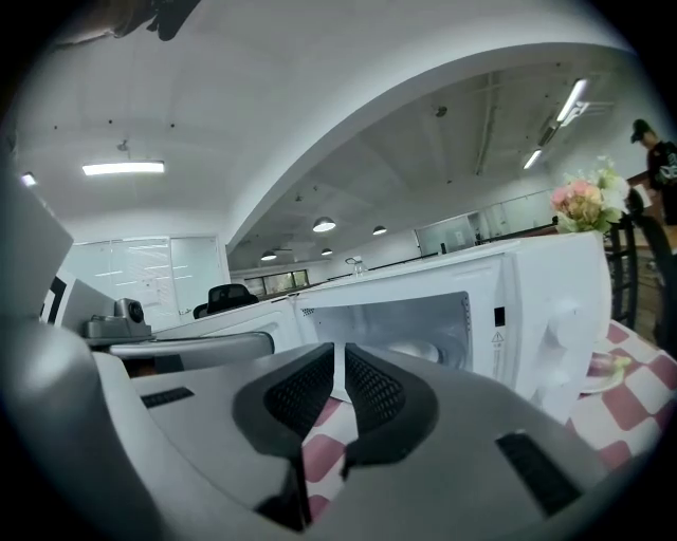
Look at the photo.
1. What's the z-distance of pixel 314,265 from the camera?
It's roughly 561.9 cm from the lens.
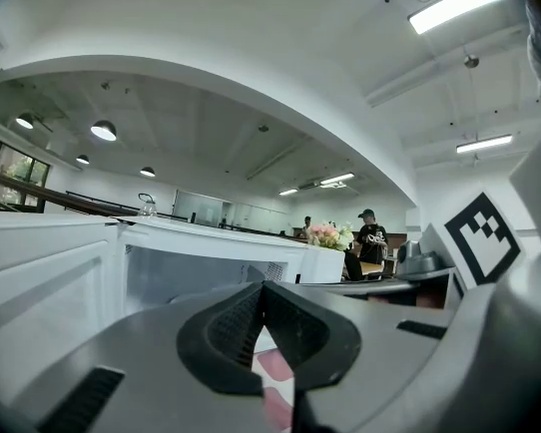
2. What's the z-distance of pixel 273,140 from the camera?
It's roughly 310.0 cm from the lens.
